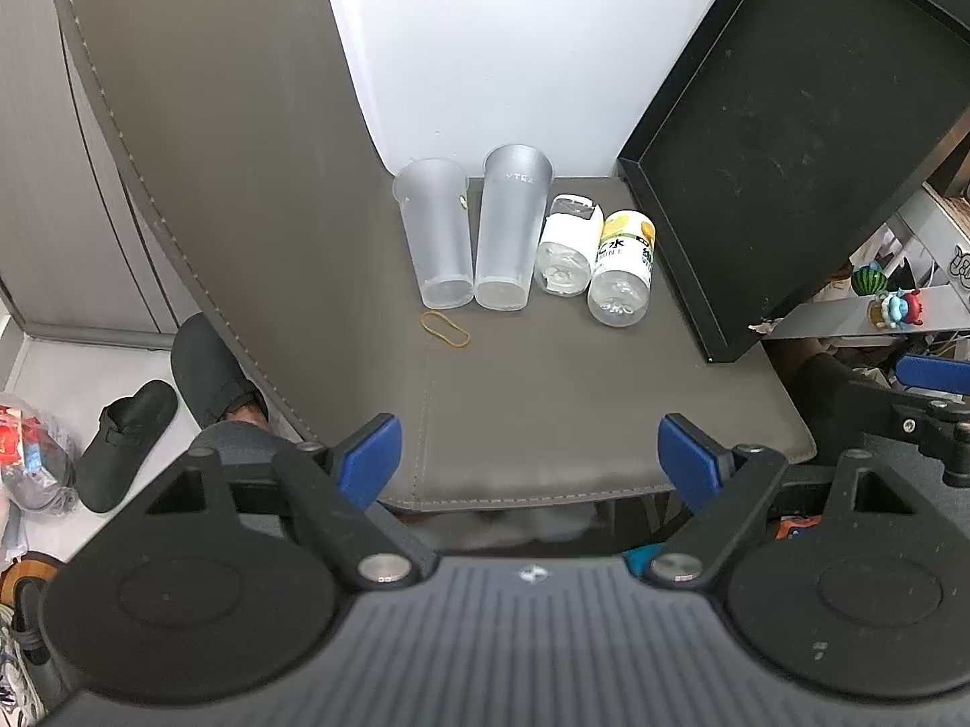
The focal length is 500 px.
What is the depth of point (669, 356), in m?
0.499
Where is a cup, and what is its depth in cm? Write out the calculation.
Position in the image: (430, 186)
Endpoints: (406, 235), (469, 231)
Apparent size = sqrt((469 - 406)^2 + (235 - 231)^2) = 63 px
Physical size ≈ 6.4 cm
Depth = focal length * physical size / apparent size = 500 * 6.4 / 63 = 50.8 cm
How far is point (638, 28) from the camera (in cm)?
51.6
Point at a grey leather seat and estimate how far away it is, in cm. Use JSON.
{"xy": [199, 26], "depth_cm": 17.0}
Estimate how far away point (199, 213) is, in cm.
17.7
